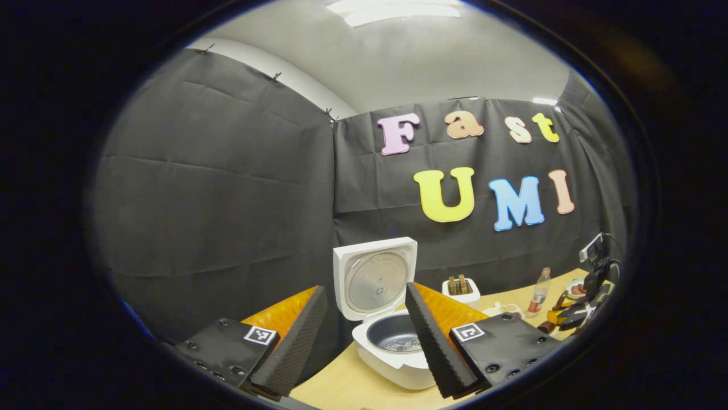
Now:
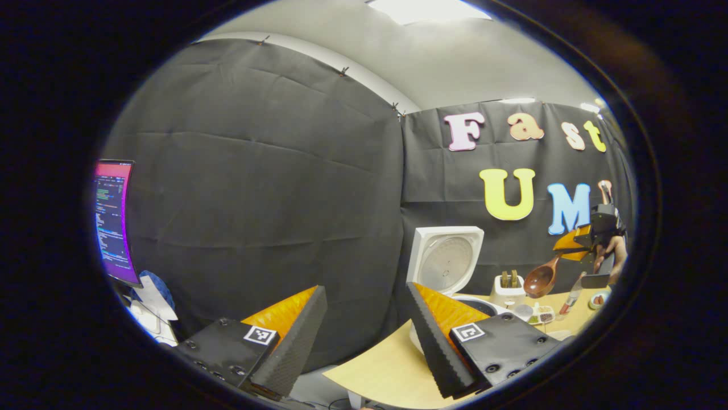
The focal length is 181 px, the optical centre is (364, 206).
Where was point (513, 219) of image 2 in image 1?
[453, 220]
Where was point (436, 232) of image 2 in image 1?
[358, 251]
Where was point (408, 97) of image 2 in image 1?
[347, 102]
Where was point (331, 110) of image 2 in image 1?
[254, 120]
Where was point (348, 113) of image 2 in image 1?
[273, 122]
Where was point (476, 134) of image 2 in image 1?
[411, 136]
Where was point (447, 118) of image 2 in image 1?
[380, 121]
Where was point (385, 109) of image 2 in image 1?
[317, 115]
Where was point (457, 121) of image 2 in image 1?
[391, 123]
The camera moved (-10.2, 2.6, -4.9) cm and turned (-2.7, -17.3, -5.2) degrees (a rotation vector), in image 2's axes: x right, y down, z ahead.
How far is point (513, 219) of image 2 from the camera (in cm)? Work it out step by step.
Match in image 1: (453, 220)
Lens distortion: too large to triangulate
Depth by eye: about 76.2 cm
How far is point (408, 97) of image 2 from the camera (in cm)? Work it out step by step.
Match in image 1: (347, 102)
Lens distortion: too large to triangulate
Depth by eye: about 278.3 cm
